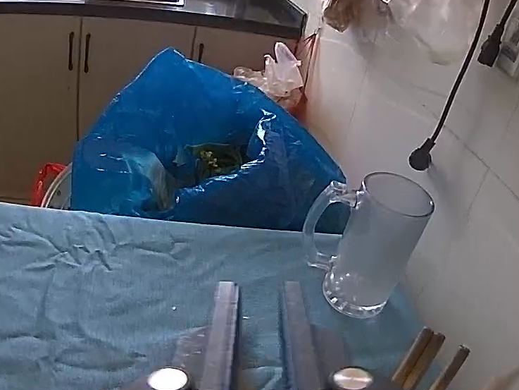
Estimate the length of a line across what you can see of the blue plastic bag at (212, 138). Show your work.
True span ≈ 41.5 cm
Opposite edges: (91, 125), (326, 152)
Span in the image = sqrt((326 - 91)^2 + (152 - 125)^2) = 237 px
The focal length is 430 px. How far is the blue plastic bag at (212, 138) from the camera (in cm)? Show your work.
Depth = focal length * true span / span in the image = 430 * 41.5 / 237 = 75.3 cm
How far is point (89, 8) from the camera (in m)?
1.205
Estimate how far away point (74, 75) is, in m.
1.310
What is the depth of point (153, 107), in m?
0.717
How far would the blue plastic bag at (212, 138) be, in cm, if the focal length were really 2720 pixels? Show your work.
Depth = focal length * true span / span in the image = 2720 * 41.5 / 237 = 476.3 cm
